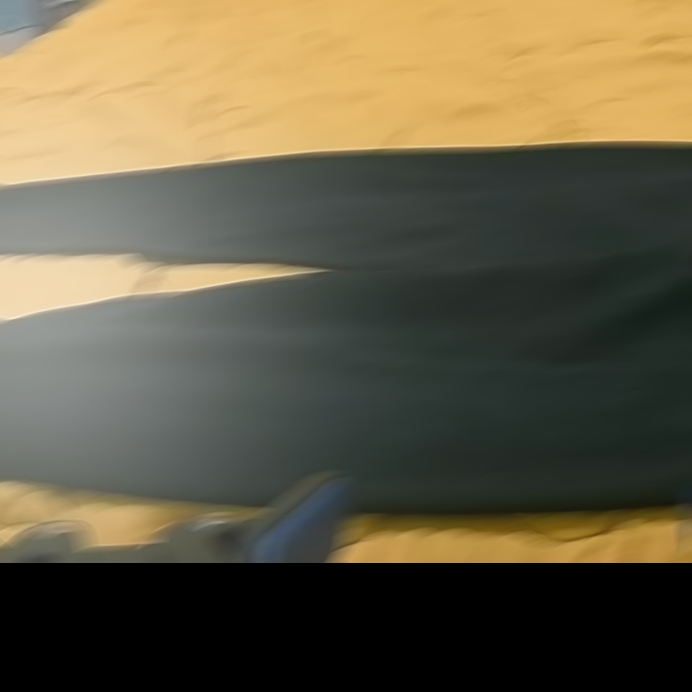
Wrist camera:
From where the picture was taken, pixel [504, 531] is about 29.9 cm away.
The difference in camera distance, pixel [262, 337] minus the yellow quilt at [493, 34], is -45.8 cm.
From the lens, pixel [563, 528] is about 29.5 cm away.
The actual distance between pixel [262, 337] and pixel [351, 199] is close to 19.1 cm.
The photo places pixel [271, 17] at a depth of 103.8 cm.
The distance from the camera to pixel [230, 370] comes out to 39.4 cm.
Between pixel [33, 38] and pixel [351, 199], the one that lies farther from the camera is pixel [33, 38].
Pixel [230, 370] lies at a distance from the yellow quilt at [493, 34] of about 64.3 cm.
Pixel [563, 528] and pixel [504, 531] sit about 2.6 cm from each other.
